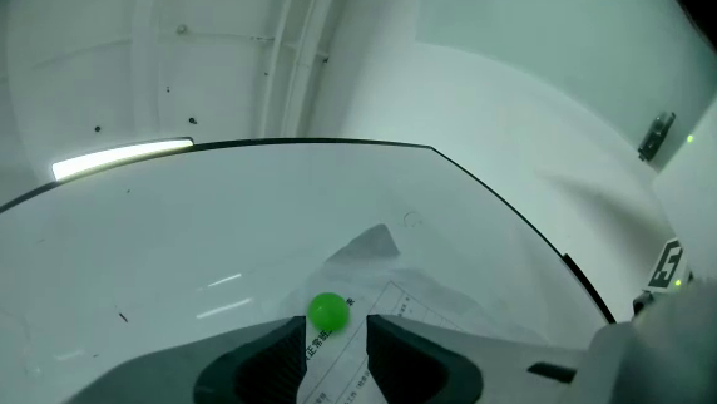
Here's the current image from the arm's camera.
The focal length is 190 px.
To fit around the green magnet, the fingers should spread 3.1 cm.
